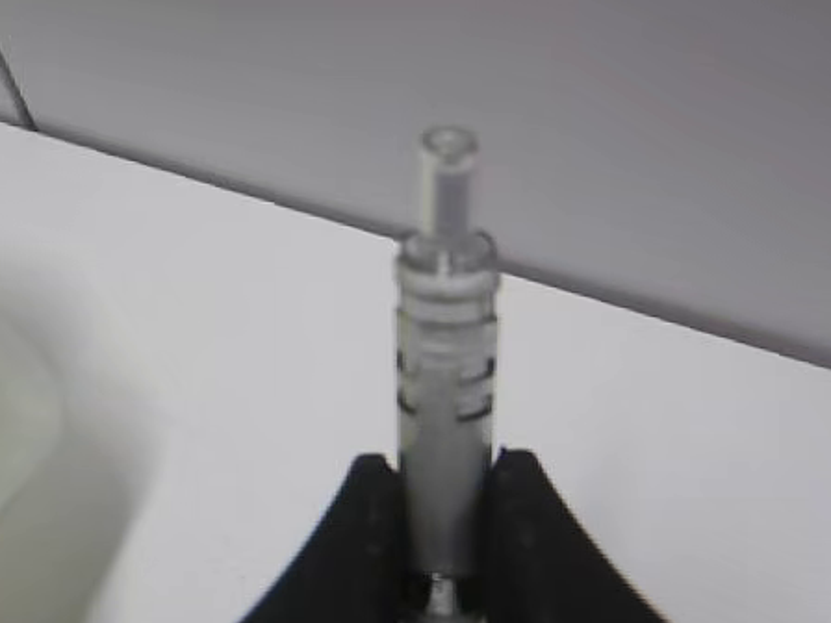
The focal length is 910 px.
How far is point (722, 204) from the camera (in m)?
0.284
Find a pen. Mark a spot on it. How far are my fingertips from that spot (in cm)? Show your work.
Where the fingertips would meet: pixel (446, 527), depth ≈ 12.1 cm
Pen: pixel (446, 267), depth ≈ 9.7 cm
Forward = object depth - fingertip depth = 9.7 - 12.1 = -2.4 cm
Right of the fingertips ≈ 0.0 cm
Down from the fingertips ≈ -3.3 cm
Distance = √(forward² + right² + down²) = √((-2.4)² + 0.0² + (-3.3)²) = 4.1 cm
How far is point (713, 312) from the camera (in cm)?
32.7
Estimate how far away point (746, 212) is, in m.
0.283
